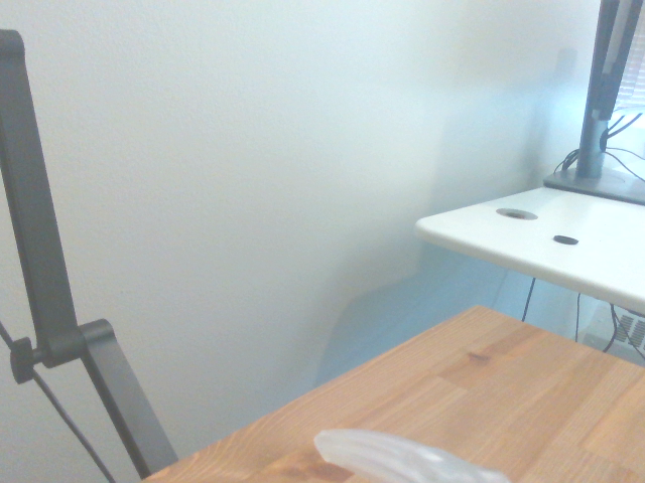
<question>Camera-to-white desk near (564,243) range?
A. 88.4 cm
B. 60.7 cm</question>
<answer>A. 88.4 cm</answer>
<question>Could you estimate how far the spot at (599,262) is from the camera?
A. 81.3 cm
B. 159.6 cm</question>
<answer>A. 81.3 cm</answer>
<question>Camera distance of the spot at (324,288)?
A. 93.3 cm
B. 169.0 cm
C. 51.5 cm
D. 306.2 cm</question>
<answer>A. 93.3 cm</answer>
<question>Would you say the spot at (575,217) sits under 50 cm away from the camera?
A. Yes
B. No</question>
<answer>B. No</answer>
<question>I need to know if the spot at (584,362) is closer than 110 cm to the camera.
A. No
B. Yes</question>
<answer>B. Yes</answer>
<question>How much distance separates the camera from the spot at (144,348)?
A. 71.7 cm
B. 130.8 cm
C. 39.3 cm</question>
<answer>A. 71.7 cm</answer>
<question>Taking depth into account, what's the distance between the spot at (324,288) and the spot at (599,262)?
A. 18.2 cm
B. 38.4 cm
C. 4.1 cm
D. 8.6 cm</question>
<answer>B. 38.4 cm</answer>
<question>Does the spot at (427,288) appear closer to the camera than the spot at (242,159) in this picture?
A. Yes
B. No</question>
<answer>B. No</answer>
